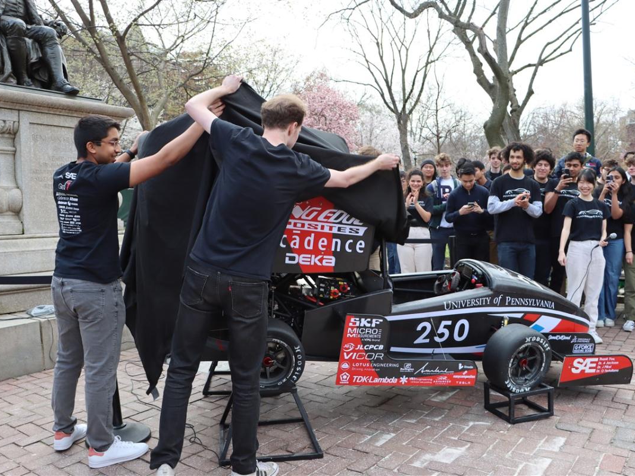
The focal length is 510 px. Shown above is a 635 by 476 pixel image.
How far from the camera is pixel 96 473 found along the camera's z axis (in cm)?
316

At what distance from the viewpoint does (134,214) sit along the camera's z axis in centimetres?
360

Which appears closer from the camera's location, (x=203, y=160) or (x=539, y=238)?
(x=203, y=160)

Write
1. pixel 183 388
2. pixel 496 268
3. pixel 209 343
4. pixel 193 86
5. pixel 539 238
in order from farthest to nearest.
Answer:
pixel 193 86 → pixel 539 238 → pixel 496 268 → pixel 209 343 → pixel 183 388

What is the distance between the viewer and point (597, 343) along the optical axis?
231 inches

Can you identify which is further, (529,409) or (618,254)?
(618,254)

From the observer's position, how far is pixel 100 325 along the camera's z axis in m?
3.15

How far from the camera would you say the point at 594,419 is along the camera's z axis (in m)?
3.92

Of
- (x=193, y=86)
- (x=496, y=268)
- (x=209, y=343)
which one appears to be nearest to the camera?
(x=209, y=343)

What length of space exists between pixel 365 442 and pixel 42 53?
19.4 ft

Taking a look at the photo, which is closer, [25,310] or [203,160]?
[203,160]

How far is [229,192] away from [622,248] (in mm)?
6473

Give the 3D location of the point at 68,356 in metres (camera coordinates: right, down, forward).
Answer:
(-1.62, 0.77, 3.33)

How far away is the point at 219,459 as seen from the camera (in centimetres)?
322

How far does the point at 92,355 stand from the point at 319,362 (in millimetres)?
2796

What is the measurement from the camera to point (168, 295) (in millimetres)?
3496

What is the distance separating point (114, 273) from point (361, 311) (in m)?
1.72

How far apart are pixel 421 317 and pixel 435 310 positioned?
126 millimetres

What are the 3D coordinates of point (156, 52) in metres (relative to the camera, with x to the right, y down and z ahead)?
(-5.38, -6.21, 17.13)

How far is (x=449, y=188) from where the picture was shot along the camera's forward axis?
7872mm

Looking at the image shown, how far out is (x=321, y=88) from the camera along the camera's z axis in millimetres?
35003

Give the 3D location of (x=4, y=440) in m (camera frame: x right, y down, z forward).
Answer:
(-2.23, 1.44, 3.64)

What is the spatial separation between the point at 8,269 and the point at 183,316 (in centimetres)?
356
